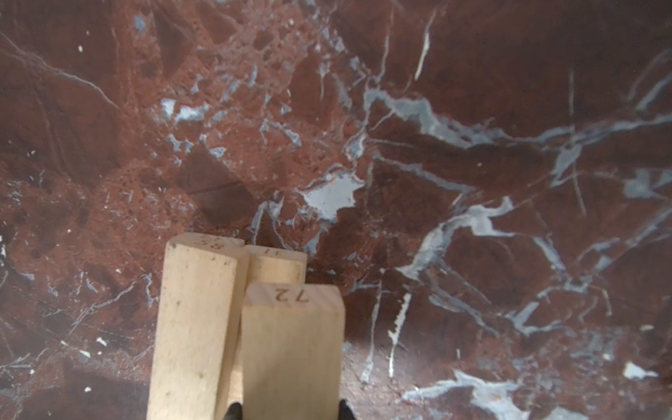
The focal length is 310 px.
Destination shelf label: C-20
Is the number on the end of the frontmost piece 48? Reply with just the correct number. 72
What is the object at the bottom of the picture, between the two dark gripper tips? It is a light wooden block.
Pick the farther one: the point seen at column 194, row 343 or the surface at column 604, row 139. The surface at column 604, row 139
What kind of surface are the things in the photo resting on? They are on a reddish-brown, marble-like stone surface with pale veins.
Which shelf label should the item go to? Shelf C-20
